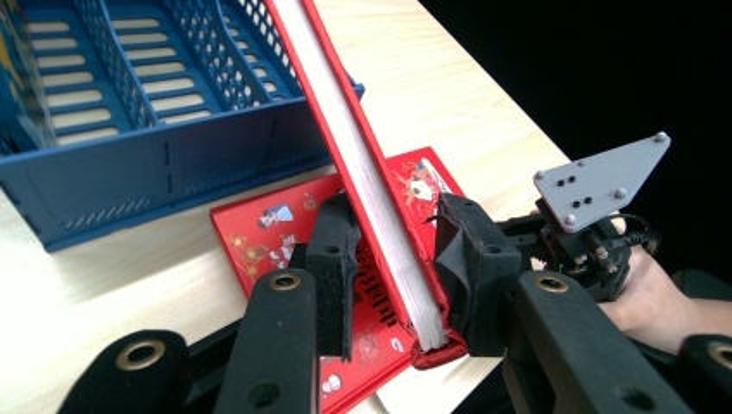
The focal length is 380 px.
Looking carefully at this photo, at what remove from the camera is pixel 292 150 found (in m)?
0.341

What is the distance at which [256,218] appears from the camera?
0.973 feet

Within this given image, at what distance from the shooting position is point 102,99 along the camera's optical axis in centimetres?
33.1

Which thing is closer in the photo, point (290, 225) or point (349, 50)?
point (290, 225)

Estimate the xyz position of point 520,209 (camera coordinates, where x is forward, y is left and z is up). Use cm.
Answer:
(45.8, -19.0, -0.3)

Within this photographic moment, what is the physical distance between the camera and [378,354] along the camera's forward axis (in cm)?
27.9

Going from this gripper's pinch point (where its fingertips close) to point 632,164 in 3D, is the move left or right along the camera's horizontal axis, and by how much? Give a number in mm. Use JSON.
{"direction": "right", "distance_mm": 159}

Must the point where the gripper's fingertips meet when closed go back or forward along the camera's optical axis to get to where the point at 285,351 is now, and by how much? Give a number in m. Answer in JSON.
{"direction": "back", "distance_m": 0.060}

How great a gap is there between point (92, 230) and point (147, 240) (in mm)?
36

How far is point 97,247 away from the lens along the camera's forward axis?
270mm

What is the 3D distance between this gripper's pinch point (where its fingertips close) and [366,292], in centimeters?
19.7

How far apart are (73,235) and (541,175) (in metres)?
0.332

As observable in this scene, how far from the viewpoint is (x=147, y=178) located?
10.26 inches

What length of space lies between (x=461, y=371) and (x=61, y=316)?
0.983 feet

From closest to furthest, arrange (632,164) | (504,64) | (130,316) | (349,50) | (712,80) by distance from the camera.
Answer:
1. (632,164)
2. (130,316)
3. (349,50)
4. (712,80)
5. (504,64)

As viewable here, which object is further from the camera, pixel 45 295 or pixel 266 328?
pixel 45 295

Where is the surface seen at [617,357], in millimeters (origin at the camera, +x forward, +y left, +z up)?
(52, -35, -21)

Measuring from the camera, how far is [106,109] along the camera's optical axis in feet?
1.081

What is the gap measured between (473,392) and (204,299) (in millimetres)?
239

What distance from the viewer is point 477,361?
331 millimetres

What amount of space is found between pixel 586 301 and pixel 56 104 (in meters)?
0.407

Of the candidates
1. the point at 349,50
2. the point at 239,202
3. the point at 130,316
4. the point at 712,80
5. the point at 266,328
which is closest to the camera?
the point at 266,328

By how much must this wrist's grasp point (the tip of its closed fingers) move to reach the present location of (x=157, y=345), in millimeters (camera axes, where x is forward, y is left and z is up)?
(-57, 41, -14)

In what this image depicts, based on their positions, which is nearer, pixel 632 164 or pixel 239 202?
pixel 632 164

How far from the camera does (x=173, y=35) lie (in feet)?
1.322

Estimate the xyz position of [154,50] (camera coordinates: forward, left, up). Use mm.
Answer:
(388, 219, 163)

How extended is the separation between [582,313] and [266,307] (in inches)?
2.07
